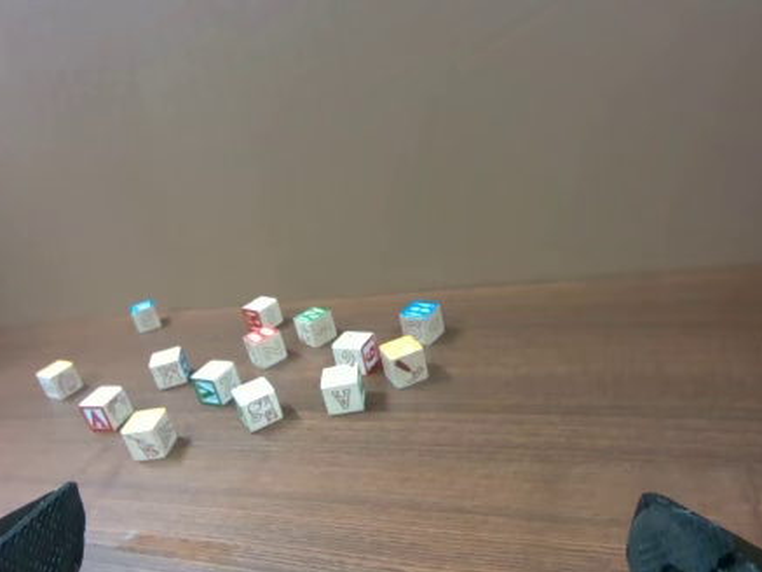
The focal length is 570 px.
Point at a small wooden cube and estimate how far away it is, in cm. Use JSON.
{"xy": [147, 429], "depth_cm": 45.0}
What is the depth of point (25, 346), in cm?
78.5
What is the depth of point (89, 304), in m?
0.819
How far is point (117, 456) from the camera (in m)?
0.475
